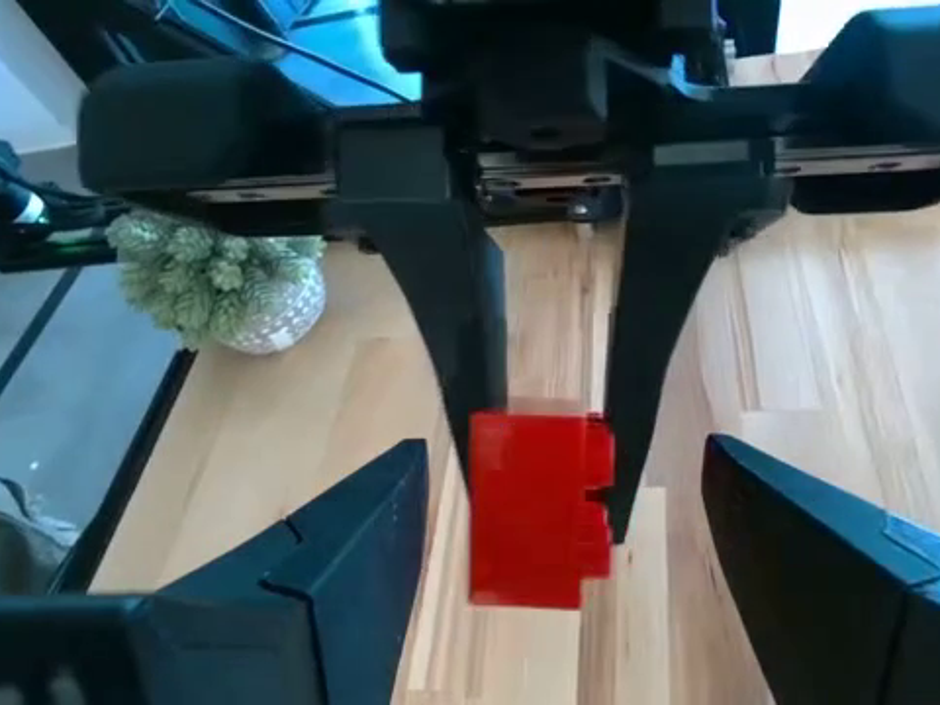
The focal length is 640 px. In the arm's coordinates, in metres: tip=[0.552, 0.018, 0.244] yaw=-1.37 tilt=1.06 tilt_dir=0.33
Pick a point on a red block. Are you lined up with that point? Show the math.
Red block: pixel (539, 498)
Going straight down, the gripper lands at: (573, 468)
Offset right in the picture ≈ -0.007 m
Offset up in the picture ≈ -0.003 m
Picture right, in the arm's axes = (cos(yaw), sin(yaw)) = (cos(-1.37), sin(-1.37)) = (0.199, -0.980)
Picture up, in the arm's axes = (-sin(yaw), cos(yaw)) = (0.980, 0.199)
Move = offset right · picture right + offset up · picture up = -0.007 · (0.199, -0.980) + (-0.003) · (0.980, 0.199) = (-0.004, 0.006) m
New position = tip + move = (0.552, 0.018) + (-0.004, 0.006) = (0.548, 0.024) m
Length of the move = √((-0.004)² + 0.006²) = 0.007 m
Lined up (within 0.02 m)? 0.007 < 0.02, so yes
